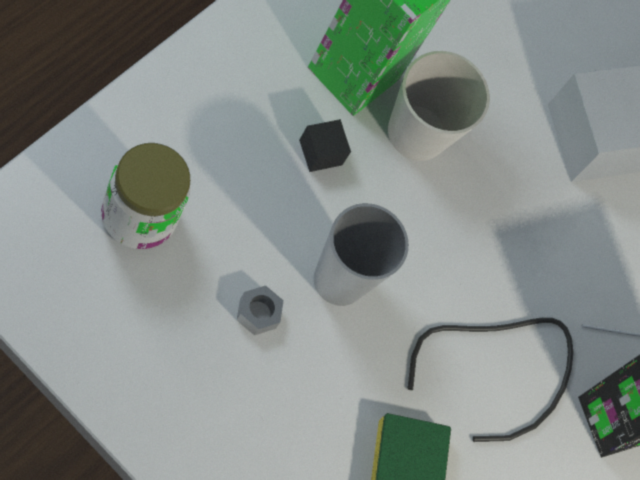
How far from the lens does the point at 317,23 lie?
1738 millimetres

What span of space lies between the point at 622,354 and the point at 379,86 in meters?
0.36

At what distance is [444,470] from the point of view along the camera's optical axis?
1579 millimetres

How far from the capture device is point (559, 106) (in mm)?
1743

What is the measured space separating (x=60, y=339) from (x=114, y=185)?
15.1cm

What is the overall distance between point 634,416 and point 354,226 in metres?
0.31

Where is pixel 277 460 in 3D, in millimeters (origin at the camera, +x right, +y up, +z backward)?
(-39, -203, -1570)

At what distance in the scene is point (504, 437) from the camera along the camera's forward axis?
63.96 inches

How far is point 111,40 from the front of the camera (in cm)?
254.0

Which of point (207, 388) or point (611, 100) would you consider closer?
point (207, 388)

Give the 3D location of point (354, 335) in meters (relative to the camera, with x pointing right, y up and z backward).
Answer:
(0.033, -0.091, -1.630)

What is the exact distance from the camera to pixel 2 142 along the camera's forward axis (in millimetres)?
2443

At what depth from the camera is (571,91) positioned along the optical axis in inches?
67.42

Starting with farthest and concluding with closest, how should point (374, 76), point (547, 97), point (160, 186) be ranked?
point (547, 97)
point (374, 76)
point (160, 186)

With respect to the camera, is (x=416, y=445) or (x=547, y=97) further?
(x=547, y=97)

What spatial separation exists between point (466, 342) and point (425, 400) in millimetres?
74

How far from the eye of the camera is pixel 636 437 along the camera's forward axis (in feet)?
5.15
